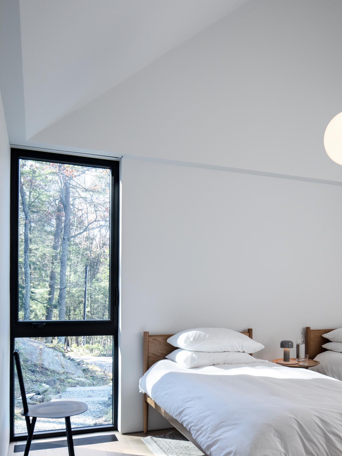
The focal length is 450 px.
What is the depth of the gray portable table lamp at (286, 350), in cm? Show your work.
Endpoints: (286, 340), (286, 361)
True size ≈ 18.3 cm
Size in the image = 361 - 340 = 21 px
Distance from the camera = focal length × true size / size in the image = 450 × 18.3 / 21 = 392.1 cm
